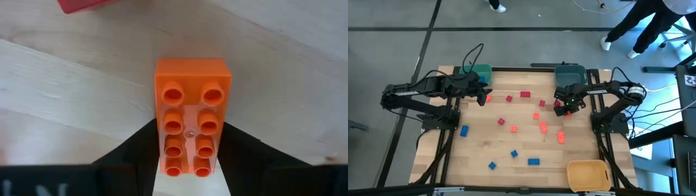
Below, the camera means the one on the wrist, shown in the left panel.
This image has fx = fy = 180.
Question: In the wrist image, what vertical offset does the orange brick at column 191, row 114 have from the end effector's pointing axis? I need it in mm. A rough figure will do.
Answer: up by 20 millimetres

Question: How far is the orange brick at column 191, row 114 from me, looking through this camera? I need it in mm. A rough figure will do.
Answer: about 82 millimetres

